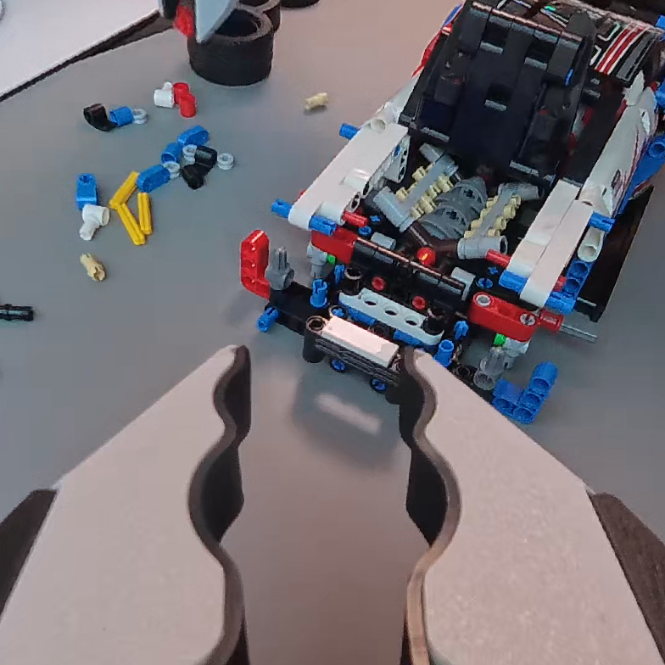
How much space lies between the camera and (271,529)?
7.84 inches

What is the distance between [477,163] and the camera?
27.5 centimetres

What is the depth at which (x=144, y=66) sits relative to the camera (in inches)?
14.63

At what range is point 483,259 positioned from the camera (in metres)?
0.246

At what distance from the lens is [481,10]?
9.49 inches

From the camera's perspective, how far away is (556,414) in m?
0.242

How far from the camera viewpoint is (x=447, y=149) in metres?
0.263

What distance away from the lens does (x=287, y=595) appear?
186 mm
